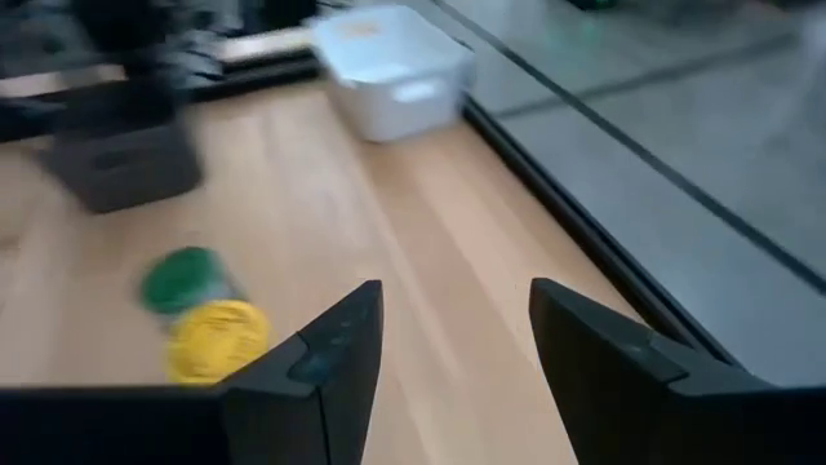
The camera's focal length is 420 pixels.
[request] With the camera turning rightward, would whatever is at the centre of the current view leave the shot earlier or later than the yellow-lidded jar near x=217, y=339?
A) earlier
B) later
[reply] B)
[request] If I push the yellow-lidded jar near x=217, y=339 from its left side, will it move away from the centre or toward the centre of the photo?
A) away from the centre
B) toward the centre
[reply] B)
